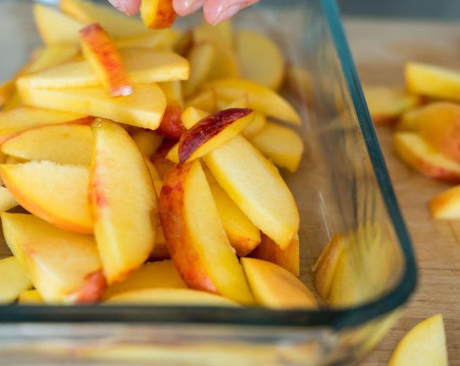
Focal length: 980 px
What depth does the camera see the peach slice seen at (132, 62) at, in centimeters?
Answer: 37.8
Distance from camera: which is greater, point (268, 31) or the curved peach wedge seen at (121, 200)?
Answer: point (268, 31)
Distance between the curved peach wedge seen at (121, 200) and the peach slice seen at (132, 62) please
In centimeters, please.
Answer: 7.7
Can you measure point (254, 191) to point (268, 31), in centimeters?
Answer: 15.7
Say the depth of point (94, 267). In centimeters, please.
Answer: 31.3
Please report the distance between the lens and point (144, 187). In centimeters, please.
Answer: 33.1
What distance is point (254, 191) from the camera at, in centimeters?
Answer: 34.0
Any idea how far point (144, 187) is from point (94, 267), in centimeters?
Answer: 3.4
